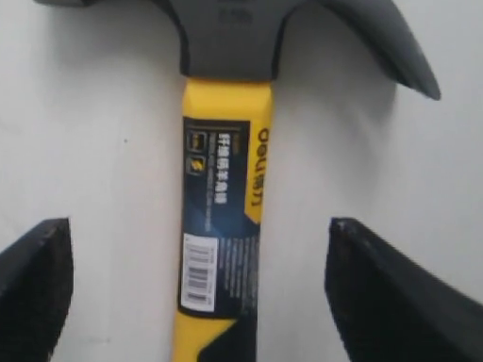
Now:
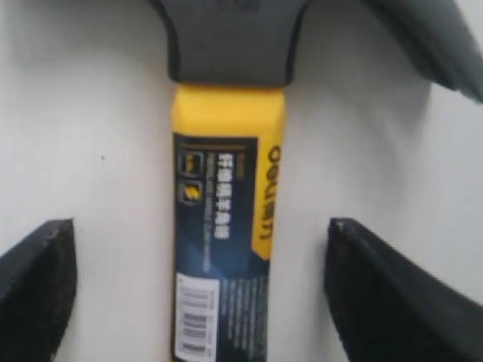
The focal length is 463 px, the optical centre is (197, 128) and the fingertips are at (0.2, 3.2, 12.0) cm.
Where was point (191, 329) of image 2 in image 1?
[194, 281]
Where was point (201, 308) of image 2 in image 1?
[203, 262]
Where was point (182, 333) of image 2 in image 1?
[187, 284]
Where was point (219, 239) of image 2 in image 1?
[218, 204]
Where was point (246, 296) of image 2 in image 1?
[240, 253]
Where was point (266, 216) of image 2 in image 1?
[257, 186]
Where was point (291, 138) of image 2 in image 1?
[280, 130]
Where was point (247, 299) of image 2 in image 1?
[241, 255]
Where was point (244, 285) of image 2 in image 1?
[238, 243]
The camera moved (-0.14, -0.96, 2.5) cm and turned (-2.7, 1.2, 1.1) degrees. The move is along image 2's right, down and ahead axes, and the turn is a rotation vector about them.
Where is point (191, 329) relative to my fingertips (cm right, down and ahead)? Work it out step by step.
Same point in image 1: (194, 281)
Lens distortion: small
With the camera's turn undone = (194, 281) rotated by (2.7, -1.2, -1.1) degrees = (187, 257)
Shift in y = 257 - 329 = -72 px
Pixels from centre = 257 - 128 = 129 px
Depth = (focal length * move down - pixels from centre * move ahead) / shift = (463 * (-0.96) - 129 * 2.5) / (-72) = (-444.48 - 322.5) / (-72) = -766.98 / (-72) = 10.7 cm
Right of the camera = (x - centre x) * depth / focal length = (191 - 197) * 10.7 / 463 = -0.1 cm
Down from the camera = (y - centre y) * depth / focal length = (329 - 128) * 10.7 / 463 = 4.6 cm
From the fingertips = (right, down, depth) - fingertips = (-0.1, 4.6, 10.7) - (0.2, 3.2, 12.0) = (-0.3, 1.4, -1.3) cm
Would closing now pinch that exact spot? yes
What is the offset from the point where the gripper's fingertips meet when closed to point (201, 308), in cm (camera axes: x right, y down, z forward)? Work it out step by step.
Same point in image 1: (203, 262)
Lens distortion: small
With the camera's turn undone = (203, 262) rotated by (2.7, -1.2, -1.1) degrees = (196, 239)
Shift in y = 239 - 308 = -69 px
Pixels from centre = 239 - 128 = 111 px
Depth = (focal length * move down - pixels from centre * move ahead) / shift = (463 * (-0.96) - 111 * 2.5) / (-69) = (-444.48 - 277.5) / (-69) = -721.98 / (-69) = 10.5 cm
Right of the camera = (x - centre x) * depth / focal length = (201 - 197) * 10.5 / 463 = 0.1 cm
Down from the camera = (y - centre y) * depth / focal length = (308 - 128) * 10.5 / 463 = 4.1 cm
From the fingertips = (right, down, depth) - fingertips = (0.1, 4.1, 10.5) - (0.2, 3.2, 12.0) = (-0.1, 0.9, -1.5) cm
Would closing now pinch that exact spot? yes
